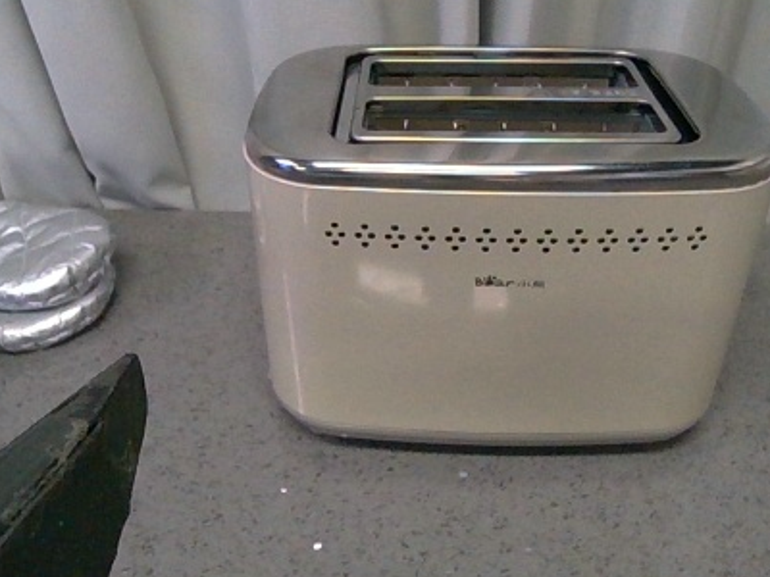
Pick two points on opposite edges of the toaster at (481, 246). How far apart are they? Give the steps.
Real size ≈ 22.6 cm
Edge pixels: (256, 246), (755, 246)
Apparent size = 755 - 256 = 499 px
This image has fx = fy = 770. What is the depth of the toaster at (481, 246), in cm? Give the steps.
Distance = focal length · real size / apparent size = 770 · 22.6 / 499 = 34.9 cm
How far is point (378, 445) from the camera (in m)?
0.42
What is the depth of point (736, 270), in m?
0.35
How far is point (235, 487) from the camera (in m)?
0.39
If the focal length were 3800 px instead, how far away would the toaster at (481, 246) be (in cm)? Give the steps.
Distance = focal length · real size / apparent size = 3800 · 22.6 / 499 = 172.1 cm
